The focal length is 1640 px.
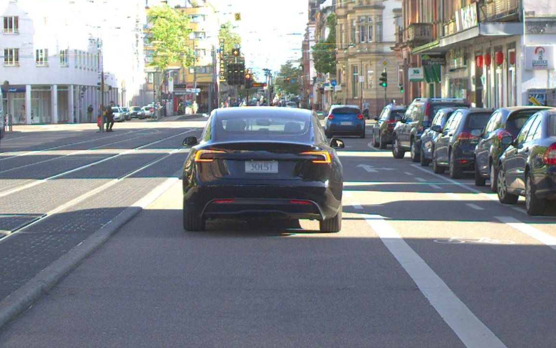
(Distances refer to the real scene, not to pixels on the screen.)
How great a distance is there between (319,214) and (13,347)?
836 centimetres

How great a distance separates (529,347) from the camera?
396 inches

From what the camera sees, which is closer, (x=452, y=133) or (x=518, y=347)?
(x=518, y=347)

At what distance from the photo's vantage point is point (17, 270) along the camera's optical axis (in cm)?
1356

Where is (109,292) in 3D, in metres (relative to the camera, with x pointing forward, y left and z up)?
(12.96, 1.33, -0.92)

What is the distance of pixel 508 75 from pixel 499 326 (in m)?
48.9

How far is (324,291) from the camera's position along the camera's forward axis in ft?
42.8

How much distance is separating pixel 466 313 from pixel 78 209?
1073 centimetres

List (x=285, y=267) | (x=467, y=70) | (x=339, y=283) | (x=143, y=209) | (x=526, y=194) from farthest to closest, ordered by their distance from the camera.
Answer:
(x=467, y=70) → (x=526, y=194) → (x=143, y=209) → (x=285, y=267) → (x=339, y=283)

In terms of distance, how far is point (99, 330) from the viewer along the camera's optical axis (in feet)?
34.8

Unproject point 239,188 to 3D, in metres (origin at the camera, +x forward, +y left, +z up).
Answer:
(17.76, 0.41, -0.16)

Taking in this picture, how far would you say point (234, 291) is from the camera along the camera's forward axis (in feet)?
42.6

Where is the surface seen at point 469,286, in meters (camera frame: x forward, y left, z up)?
(13.53, -1.57, -0.92)

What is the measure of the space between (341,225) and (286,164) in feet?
3.78

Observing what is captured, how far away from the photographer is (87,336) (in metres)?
10.3

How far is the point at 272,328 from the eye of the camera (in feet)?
35.4

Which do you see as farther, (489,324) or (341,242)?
(341,242)

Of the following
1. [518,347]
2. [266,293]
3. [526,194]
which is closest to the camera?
[518,347]

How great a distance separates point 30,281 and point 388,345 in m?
3.84

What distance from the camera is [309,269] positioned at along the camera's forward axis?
1461 cm

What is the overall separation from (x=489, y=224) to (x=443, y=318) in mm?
9228

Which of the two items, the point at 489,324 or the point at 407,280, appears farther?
the point at 407,280

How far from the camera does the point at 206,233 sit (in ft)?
59.8
